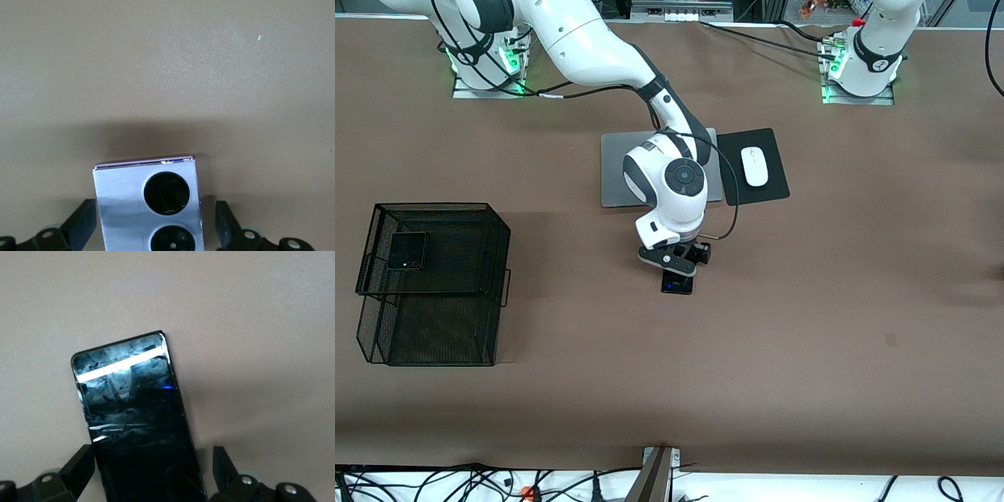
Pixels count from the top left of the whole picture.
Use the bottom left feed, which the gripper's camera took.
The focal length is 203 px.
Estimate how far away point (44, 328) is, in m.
0.16
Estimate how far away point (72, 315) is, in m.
0.16
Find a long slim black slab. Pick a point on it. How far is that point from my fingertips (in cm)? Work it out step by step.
Where the fingertips would meet: at (155, 451), depth ≈ 16.4 cm
Long slim black slab: at (136, 423), depth ≈ 14.7 cm
Ahead = object depth - fingertip depth = 14.7 - 16.4 = -1.7 cm
Right of the fingertips ≈ -1.3 cm
Down from the fingertips ≈ -2.6 cm
Total distance = sqrt(ahead^2 + right^2 + down^2) = sqrt((-1.7)^2 + (-1.3)^2 + (-2.6)^2) = 3.4 cm
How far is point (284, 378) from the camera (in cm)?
15.6
